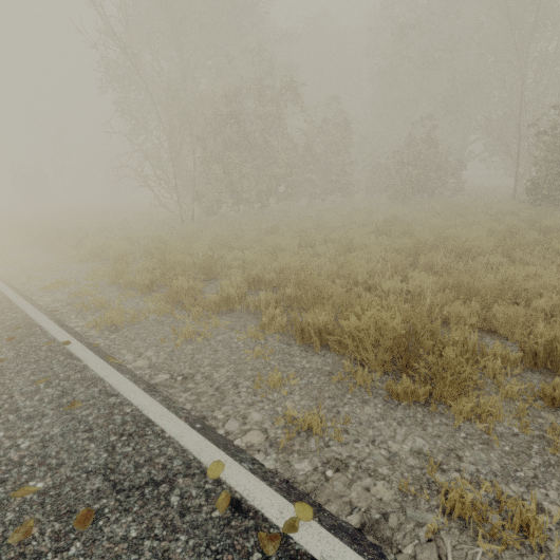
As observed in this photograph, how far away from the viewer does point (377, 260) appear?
780 cm

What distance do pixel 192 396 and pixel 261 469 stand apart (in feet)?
4.13

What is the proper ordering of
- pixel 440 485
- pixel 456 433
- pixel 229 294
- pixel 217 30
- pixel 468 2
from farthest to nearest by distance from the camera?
pixel 468 2 → pixel 217 30 → pixel 229 294 → pixel 456 433 → pixel 440 485

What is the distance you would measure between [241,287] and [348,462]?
3.62m

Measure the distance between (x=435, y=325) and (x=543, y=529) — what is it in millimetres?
1657

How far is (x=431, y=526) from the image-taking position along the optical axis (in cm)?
195

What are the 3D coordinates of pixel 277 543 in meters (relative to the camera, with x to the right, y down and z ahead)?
(-0.01, 1.42, 1.83)

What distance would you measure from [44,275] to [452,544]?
10.0 meters

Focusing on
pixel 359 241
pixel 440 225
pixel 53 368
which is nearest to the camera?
pixel 53 368

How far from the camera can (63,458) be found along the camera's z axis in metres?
2.52

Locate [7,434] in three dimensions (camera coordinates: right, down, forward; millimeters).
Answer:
(-2199, 1252, 2795)

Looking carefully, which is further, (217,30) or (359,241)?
(217,30)

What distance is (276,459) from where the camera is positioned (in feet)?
8.45

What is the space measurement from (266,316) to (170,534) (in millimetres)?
3028

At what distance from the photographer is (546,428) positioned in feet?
8.92

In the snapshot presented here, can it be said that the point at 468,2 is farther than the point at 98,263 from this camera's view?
Yes

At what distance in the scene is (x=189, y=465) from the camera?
242 centimetres

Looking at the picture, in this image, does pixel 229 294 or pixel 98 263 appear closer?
pixel 229 294

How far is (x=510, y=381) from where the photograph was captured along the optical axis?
3.15m

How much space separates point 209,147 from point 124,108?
8488 mm

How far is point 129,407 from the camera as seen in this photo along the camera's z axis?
3105 millimetres

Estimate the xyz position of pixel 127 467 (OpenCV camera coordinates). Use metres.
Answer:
(-1.08, 1.32, 2.42)

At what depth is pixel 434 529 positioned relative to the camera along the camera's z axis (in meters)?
2.01
